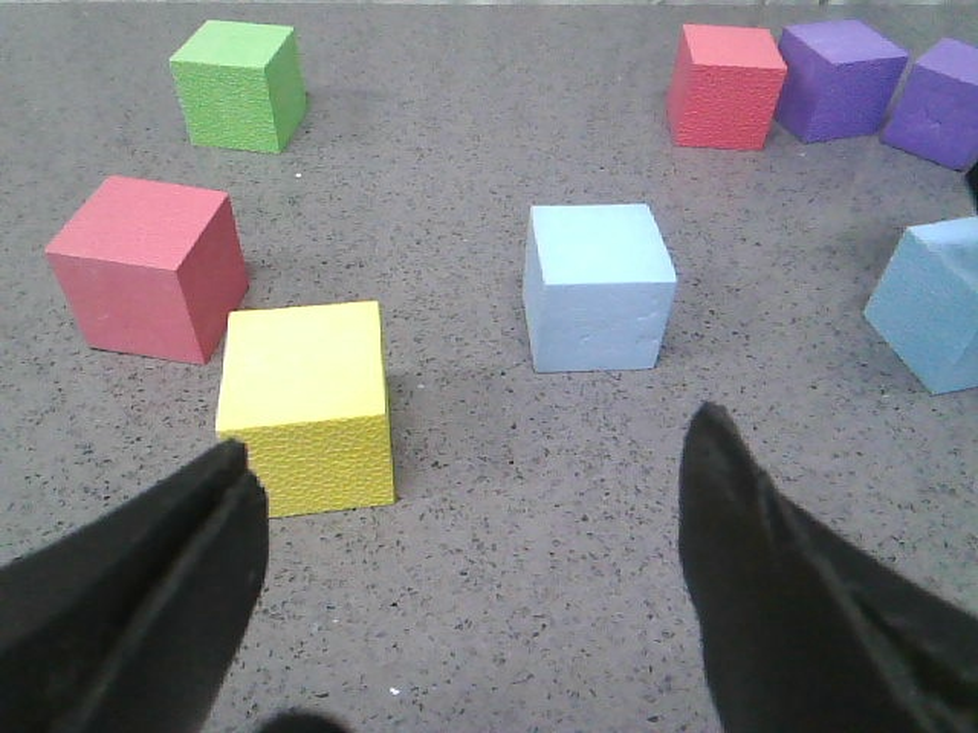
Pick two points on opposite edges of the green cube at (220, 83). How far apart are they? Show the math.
True size ≈ 8.5 cm
Opposite edges: (174, 80), (304, 91)
Apparent size = sqrt((304 - 174)^2 + (91 - 80)^2) = 130 px
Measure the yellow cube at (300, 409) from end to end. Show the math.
True size ≈ 8.4 cm
Opposite edges: (293, 307), (309, 512)
Apparent size = sqrt((309 - 293)^2 + (512 - 307)^2) = 206 px
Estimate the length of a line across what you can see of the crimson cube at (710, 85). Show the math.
True size ≈ 7.3 cm
Opposite edges: (672, 83), (780, 90)
Apparent size = sqrt((780 - 672)^2 + (90 - 83)^2) = 108 px
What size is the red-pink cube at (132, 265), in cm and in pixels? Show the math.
True size ≈ 9.3 cm
Opposite edges: (45, 252), (246, 283)
Apparent size = sqrt((246 - 45)^2 + (283 - 252)^2) = 203 px
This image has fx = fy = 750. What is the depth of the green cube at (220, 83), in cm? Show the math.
Distance = focal length * true size / apparent size = 750 * 8.5 / 130 = 49.0 cm
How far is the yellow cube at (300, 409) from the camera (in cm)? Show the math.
Distance = focal length * true size / apparent size = 750 * 8.4 / 206 = 30.6 cm
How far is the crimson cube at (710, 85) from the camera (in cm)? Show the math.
Distance = focal length * true size / apparent size = 750 * 7.3 / 108 = 50.7 cm
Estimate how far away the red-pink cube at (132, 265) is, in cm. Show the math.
Distance = focal length * true size / apparent size = 750 * 9.3 / 203 = 34.4 cm
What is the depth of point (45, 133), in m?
0.511
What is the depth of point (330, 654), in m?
0.270
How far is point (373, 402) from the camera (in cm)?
27.6
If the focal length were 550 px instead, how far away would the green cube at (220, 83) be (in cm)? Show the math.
Distance = focal length * true size / apparent size = 550 * 8.5 / 130 = 36.0 cm
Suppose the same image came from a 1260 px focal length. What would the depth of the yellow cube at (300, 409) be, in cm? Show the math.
Distance = focal length * true size / apparent size = 1260 * 8.4 / 206 = 51.4 cm
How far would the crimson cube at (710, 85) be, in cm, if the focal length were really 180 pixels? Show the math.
Distance = focal length * true size / apparent size = 180 * 7.3 / 108 = 12.2 cm
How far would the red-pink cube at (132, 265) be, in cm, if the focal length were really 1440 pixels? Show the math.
Distance = focal length * true size / apparent size = 1440 * 9.3 / 203 = 66.0 cm
